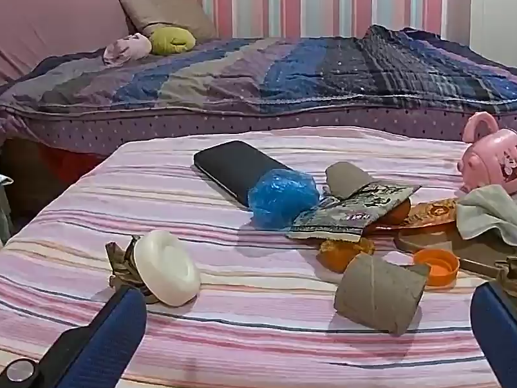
To centre the white round lid at pixel <168, 268> by extending the frame, which side should I extend, right or left? Format: JSON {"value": "left"}
If you scanned the image starting at its left edge, which would you reach last, the cardboard roll at pixel <378, 294> or the white round lid at pixel <168, 268>? Format: JSON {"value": "the cardboard roll"}
